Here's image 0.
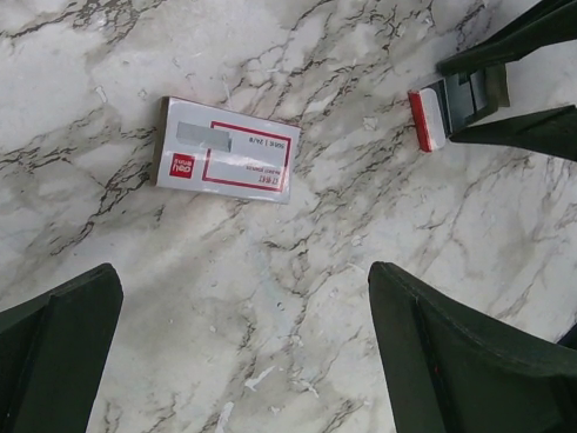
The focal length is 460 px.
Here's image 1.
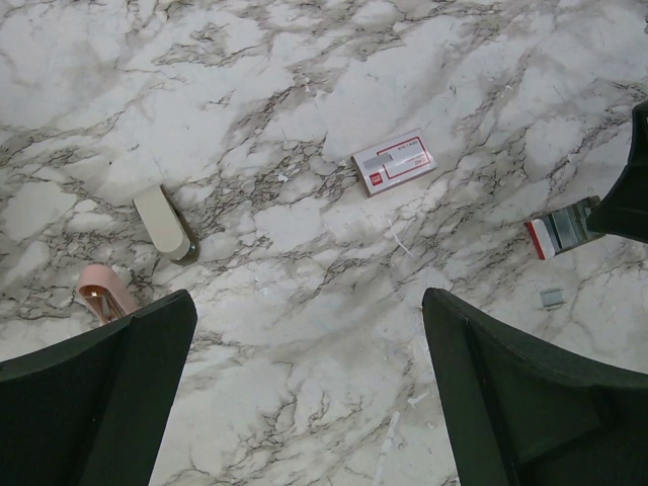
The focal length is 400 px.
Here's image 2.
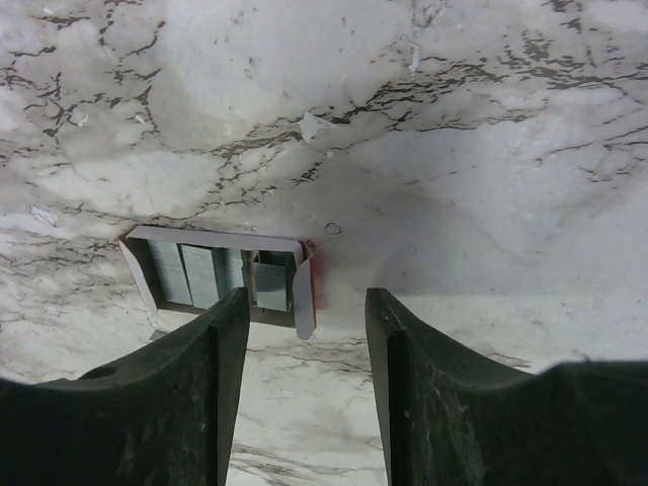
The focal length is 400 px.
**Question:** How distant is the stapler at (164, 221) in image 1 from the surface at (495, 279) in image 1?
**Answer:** around 28.5 centimeters

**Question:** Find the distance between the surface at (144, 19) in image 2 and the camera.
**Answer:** around 10.7 centimeters

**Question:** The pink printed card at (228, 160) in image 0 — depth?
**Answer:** around 20.8 centimeters

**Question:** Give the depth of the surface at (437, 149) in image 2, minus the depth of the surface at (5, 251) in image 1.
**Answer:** -19.8 centimeters

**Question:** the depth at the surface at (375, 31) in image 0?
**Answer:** around 25.5 centimeters

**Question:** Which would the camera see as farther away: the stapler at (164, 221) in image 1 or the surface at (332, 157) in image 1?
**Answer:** the surface at (332, 157) in image 1

